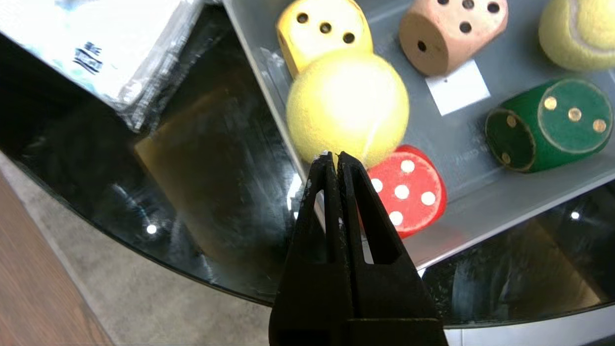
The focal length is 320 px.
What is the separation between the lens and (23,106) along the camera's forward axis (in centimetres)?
24.5

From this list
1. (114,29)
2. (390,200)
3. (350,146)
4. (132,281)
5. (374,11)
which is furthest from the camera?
(132,281)

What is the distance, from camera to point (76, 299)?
0.64 metres

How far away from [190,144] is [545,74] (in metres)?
0.27

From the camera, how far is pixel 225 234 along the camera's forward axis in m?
0.24

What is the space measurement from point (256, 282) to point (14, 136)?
0.700ft

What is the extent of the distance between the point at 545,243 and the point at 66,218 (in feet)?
2.59

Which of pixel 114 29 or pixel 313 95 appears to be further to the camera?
pixel 114 29

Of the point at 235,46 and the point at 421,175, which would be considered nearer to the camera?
the point at 421,175

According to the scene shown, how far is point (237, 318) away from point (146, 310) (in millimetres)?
183

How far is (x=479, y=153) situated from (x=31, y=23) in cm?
32.0

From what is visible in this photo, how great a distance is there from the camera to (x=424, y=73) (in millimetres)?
232

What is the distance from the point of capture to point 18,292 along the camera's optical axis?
0.64 meters

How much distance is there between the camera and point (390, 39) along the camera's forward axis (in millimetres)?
243

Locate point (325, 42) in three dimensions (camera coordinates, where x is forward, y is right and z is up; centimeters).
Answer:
(18.7, 1.0, 7.5)

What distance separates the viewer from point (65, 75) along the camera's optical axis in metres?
0.22

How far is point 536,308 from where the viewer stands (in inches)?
9.25

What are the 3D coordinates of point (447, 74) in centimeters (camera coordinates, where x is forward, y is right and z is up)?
(21.2, 9.2, 6.5)

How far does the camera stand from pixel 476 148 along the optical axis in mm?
233

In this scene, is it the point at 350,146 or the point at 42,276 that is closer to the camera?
the point at 350,146

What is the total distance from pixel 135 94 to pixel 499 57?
10.59 inches

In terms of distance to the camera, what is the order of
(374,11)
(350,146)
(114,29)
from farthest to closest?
(374,11), (114,29), (350,146)

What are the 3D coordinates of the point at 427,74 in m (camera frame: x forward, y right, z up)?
(0.228, 0.084, 0.070)
